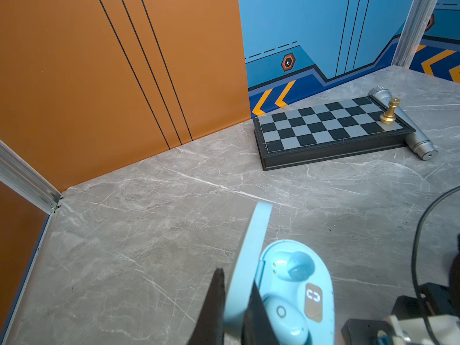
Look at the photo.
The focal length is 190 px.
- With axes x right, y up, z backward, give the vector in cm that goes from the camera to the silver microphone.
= (37.4, 5.3, -39.2)
